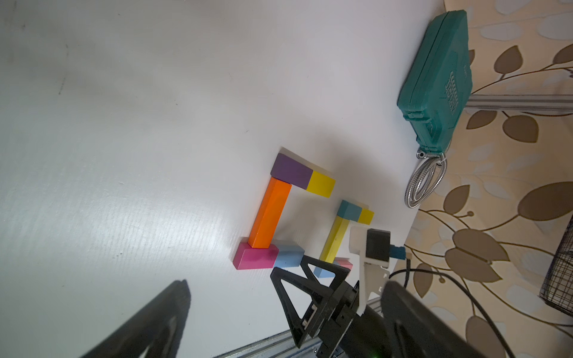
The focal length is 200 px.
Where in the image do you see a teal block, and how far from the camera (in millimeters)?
[348, 209], 377 millimeters

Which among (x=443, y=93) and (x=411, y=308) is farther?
(x=443, y=93)

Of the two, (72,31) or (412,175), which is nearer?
(72,31)

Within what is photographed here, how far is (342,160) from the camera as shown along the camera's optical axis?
346mm

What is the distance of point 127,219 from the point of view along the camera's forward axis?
176mm

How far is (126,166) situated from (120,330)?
0.140 meters

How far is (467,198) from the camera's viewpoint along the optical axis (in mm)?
669

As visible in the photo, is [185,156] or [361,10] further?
[361,10]

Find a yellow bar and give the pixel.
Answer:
(333,238)

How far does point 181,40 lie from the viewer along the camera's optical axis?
16.6cm

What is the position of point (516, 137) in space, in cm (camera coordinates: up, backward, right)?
(11.8, -61.8, 71.4)

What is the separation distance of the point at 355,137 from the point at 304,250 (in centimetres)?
20.6

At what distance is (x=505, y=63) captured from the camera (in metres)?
0.533

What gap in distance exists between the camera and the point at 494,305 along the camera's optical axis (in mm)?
577

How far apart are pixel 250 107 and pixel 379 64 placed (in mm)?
252

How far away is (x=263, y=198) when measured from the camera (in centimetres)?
26.1

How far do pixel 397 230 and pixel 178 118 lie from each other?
0.647 metres

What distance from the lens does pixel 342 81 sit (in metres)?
0.293

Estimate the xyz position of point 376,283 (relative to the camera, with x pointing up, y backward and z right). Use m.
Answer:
(-0.118, -0.240, 0.109)
